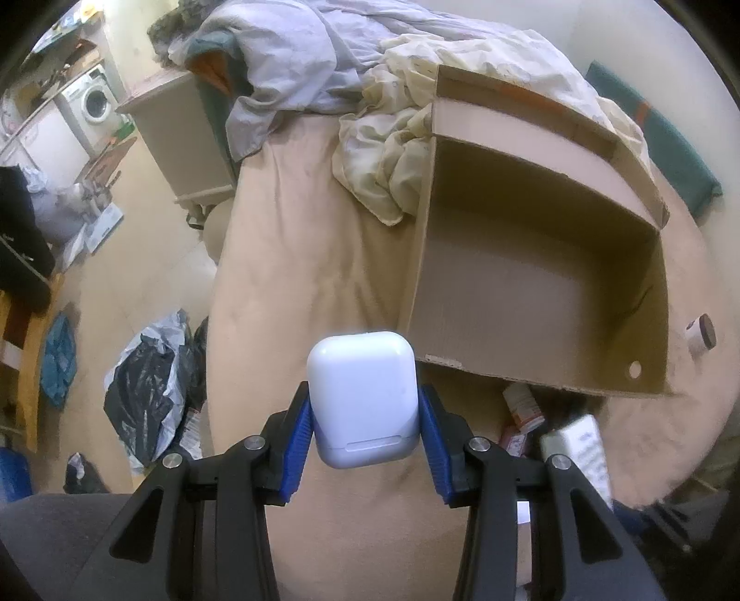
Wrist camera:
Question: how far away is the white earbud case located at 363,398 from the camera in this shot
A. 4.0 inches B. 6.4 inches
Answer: A

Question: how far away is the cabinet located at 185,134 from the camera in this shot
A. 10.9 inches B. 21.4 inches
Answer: B

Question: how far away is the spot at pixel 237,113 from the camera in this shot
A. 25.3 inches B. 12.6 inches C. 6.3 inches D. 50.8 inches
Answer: B

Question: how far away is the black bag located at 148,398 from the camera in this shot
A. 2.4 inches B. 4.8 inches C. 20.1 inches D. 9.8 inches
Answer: C

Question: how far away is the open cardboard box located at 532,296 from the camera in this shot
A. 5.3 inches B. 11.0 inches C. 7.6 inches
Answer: B

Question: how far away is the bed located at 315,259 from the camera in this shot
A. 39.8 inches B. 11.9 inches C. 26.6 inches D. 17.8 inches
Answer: B

